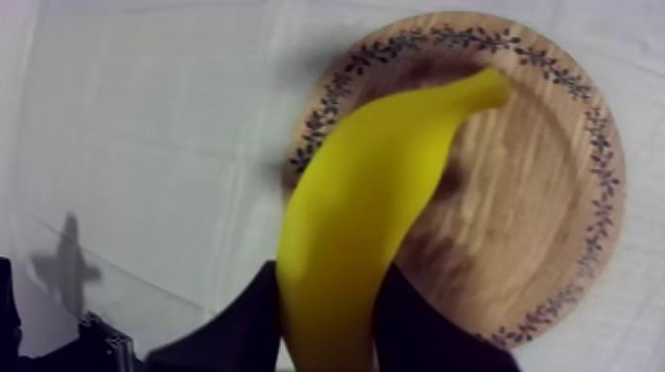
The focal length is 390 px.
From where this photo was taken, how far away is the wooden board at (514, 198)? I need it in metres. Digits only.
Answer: 0.308
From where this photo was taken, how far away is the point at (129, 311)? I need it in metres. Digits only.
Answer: 0.435
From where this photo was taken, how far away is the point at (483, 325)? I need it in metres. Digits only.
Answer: 0.319
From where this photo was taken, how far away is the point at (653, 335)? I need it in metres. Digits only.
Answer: 0.281
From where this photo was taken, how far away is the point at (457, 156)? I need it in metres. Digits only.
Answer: 0.318
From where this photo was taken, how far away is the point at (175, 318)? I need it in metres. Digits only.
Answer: 0.413
